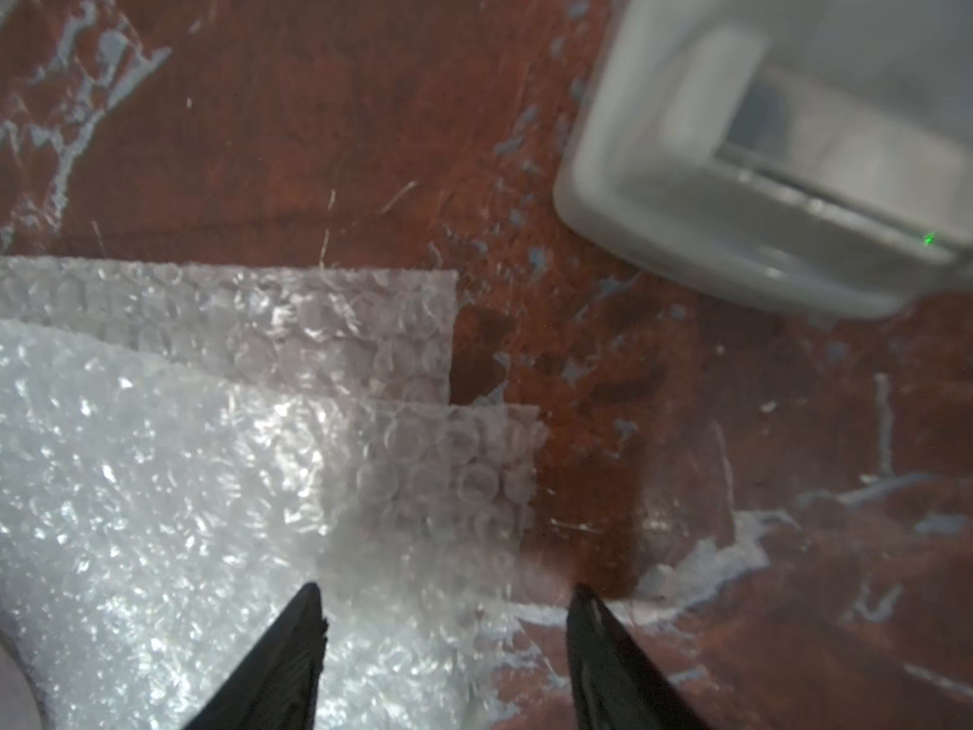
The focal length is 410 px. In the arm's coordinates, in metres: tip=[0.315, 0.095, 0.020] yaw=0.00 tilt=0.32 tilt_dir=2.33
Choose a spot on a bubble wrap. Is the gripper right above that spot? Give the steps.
Bubble wrap: at (306, 330)
Going straight down, the gripper lands at: (453, 567)
Gap right in the picture ~ -0.036 m
Gap up in the picture ~ 0.057 m
Picture right, in the arm's axes = (cos(yaw), sin(yaw)) = (cos(0.00), sin(0.00)) = (1.000, 0.000)
Picture up, in the arm's axes = (-sin(yaw), cos(yaw)) = (0.000, 1.000)
Move = gap right * picture right + gap up * picture up = -0.036 * (1.000, 0.000) + 0.057 * (0.000, 1.000) = (-0.036, 0.057) m
Goal = tip + move = (0.315, 0.095) + (-0.036, 0.057) = (0.279, 0.152) m
Distance to move = sqrt((-0.036)**2 + 0.057**2) = 0.067 m
Lined up (within 0.02 m)? 0.067 >= 0.02, so no
